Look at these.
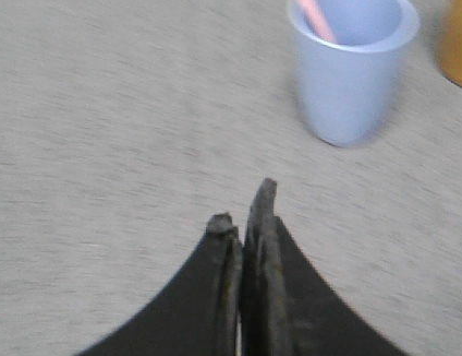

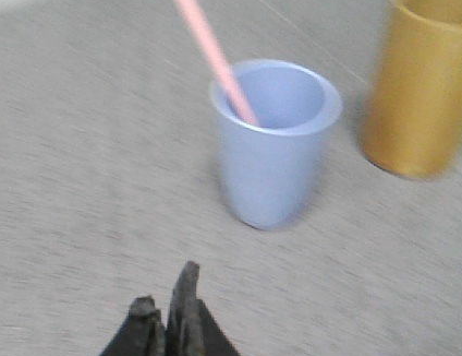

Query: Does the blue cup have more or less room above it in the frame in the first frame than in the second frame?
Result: less
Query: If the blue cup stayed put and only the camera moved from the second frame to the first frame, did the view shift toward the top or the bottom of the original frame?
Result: the bottom
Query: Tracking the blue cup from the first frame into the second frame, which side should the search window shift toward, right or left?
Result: left
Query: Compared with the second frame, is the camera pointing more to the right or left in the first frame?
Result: left
